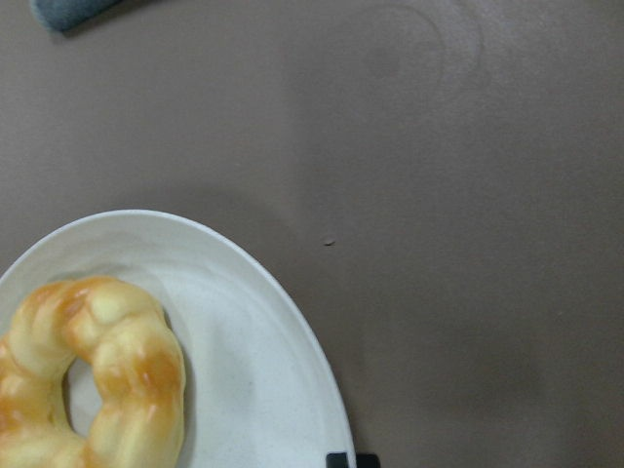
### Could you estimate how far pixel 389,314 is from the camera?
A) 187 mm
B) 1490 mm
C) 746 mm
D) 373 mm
A

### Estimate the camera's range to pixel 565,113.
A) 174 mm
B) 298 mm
A

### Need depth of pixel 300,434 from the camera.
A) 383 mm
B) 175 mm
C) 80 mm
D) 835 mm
B

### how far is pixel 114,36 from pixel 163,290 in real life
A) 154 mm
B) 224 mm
A

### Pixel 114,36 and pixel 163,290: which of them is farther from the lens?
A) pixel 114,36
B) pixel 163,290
A

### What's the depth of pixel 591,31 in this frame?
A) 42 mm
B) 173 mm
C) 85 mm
B

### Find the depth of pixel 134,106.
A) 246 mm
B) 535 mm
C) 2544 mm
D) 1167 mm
A

